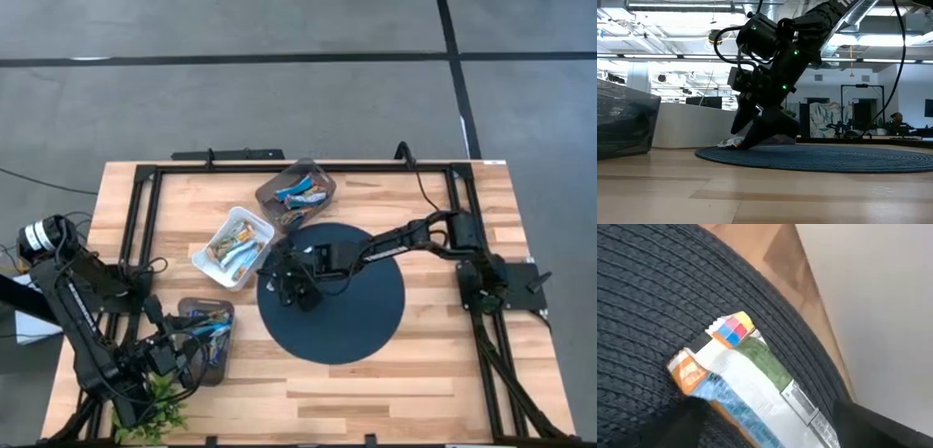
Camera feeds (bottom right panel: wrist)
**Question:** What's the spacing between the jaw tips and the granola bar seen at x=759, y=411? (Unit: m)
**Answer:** I'd put it at 0.013 metres.

